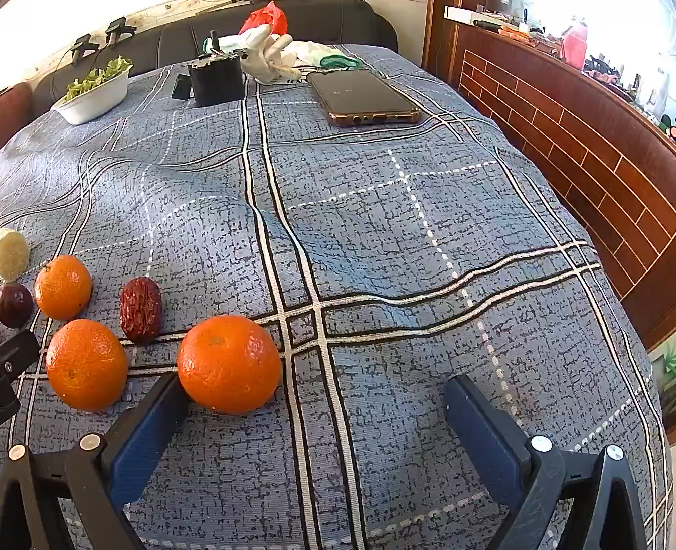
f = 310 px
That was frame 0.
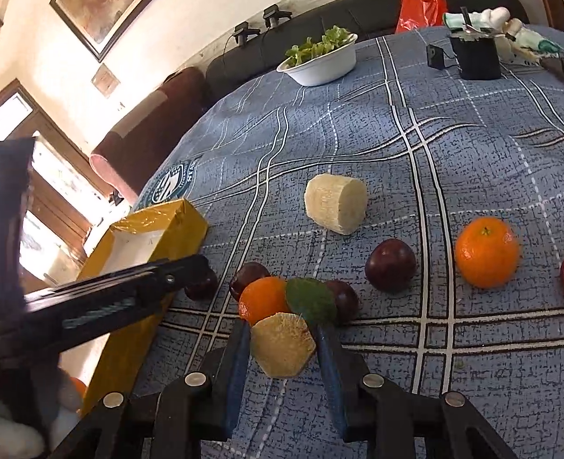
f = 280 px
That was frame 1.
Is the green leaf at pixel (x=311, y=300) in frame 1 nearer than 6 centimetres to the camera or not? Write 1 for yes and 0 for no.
0
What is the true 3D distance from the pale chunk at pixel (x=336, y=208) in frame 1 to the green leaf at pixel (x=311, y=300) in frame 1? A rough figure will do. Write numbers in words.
Six centimetres
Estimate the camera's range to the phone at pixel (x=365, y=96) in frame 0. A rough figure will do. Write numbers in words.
Twenty-four centimetres
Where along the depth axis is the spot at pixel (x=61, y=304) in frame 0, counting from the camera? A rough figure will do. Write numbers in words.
Eleven centimetres
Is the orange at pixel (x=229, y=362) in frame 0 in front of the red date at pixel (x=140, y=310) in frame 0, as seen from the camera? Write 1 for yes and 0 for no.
1
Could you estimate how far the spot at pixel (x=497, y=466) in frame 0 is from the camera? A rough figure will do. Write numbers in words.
Six centimetres
